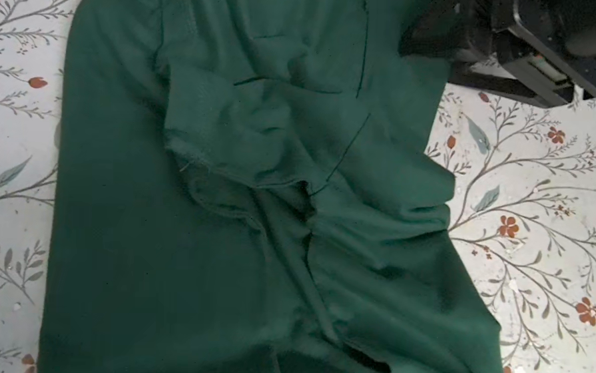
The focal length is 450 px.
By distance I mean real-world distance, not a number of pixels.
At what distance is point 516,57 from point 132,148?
222 millimetres

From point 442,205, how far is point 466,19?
0.104 meters

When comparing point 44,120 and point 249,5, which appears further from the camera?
point 249,5

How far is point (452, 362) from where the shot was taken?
25.7 cm

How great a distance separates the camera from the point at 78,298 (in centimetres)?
23.7

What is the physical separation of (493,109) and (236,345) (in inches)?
9.82

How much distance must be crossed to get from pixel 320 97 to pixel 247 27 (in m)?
0.067

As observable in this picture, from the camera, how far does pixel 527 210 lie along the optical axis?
318 mm

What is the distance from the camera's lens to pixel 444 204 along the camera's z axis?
292 millimetres

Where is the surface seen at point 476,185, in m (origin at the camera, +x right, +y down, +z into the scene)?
(0.127, 0.001, 0.317)

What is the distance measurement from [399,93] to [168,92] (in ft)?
0.508

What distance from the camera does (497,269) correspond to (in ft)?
0.975

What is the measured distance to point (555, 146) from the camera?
1.130ft

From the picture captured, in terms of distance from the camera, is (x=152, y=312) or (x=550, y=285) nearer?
(x=152, y=312)

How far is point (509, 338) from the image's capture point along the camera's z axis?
28.2 cm

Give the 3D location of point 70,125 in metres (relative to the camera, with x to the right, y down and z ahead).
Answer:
(-0.134, -0.032, 0.271)

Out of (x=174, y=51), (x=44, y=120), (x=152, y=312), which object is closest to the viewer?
(x=152, y=312)

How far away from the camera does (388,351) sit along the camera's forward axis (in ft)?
0.796

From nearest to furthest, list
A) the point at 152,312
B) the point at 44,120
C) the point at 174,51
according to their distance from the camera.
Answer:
1. the point at 152,312
2. the point at 44,120
3. the point at 174,51

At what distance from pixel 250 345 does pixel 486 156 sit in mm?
210

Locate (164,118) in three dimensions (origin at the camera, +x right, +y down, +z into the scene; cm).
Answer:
(-8.2, -3.8, 28.1)

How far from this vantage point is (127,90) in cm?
28.4

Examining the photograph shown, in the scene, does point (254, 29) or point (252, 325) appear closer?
point (252, 325)
